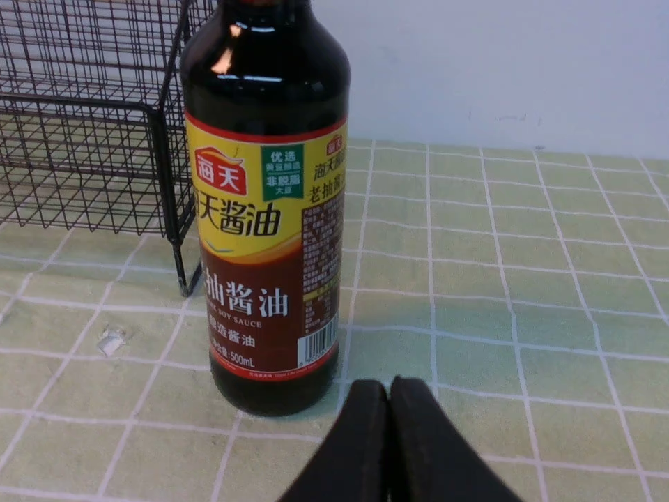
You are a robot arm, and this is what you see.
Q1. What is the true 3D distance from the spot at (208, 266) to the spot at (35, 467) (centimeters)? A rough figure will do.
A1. 13 cm

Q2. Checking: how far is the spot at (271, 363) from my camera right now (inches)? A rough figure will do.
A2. 11 in

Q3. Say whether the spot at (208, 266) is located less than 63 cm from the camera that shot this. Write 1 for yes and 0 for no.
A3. 1

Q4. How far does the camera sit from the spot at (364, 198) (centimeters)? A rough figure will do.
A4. 50 cm

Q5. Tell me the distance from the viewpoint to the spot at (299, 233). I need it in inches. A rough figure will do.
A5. 10 in

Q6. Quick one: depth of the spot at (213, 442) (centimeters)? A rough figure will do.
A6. 31 cm

